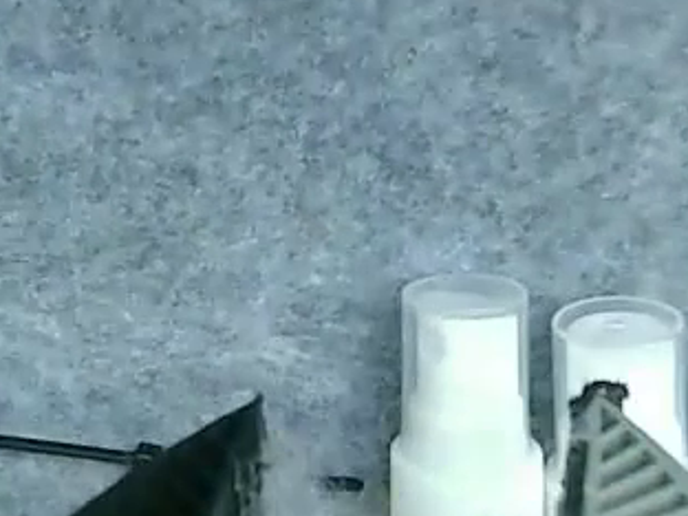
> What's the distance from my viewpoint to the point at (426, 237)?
5.7 in.
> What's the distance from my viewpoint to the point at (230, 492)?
4.8 in.
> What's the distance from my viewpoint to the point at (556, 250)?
5.7 in.
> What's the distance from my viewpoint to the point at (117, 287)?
5.9 in.
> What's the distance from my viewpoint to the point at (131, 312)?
5.9 in.
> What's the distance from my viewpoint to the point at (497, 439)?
5.4 in.
